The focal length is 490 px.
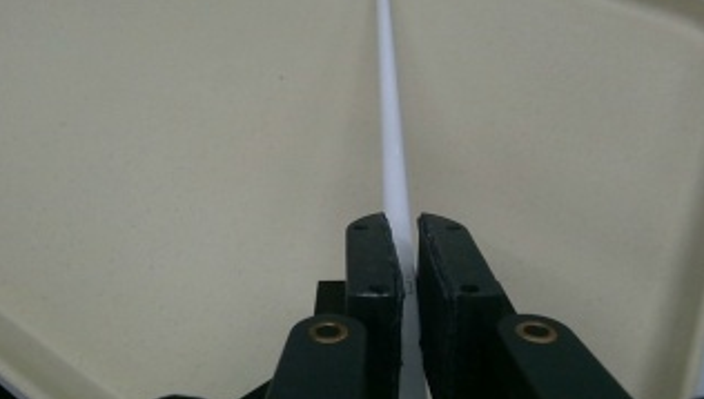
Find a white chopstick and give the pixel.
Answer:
(390, 114)

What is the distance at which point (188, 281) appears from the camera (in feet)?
0.50

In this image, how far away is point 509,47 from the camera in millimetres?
211

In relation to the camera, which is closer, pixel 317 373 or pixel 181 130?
pixel 317 373

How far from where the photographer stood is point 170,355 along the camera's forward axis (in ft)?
0.46

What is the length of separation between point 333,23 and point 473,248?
0.533 ft

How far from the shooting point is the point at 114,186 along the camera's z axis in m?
0.18

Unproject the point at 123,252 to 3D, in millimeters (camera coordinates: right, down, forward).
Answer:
(-76, 18, 161)

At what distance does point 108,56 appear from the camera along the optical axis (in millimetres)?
215

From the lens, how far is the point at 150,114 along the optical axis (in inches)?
7.66

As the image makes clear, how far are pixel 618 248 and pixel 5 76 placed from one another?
25.1 centimetres

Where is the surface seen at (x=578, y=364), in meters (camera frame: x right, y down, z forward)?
(0.030, 0.022, 0.062)

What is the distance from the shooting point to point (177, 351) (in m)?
0.14

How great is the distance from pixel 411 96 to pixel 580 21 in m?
0.09

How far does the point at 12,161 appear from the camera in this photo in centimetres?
18.5

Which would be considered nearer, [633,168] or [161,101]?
[633,168]

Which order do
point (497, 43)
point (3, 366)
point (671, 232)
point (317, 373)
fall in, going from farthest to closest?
point (497, 43) → point (671, 232) → point (3, 366) → point (317, 373)

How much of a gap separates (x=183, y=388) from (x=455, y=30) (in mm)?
180
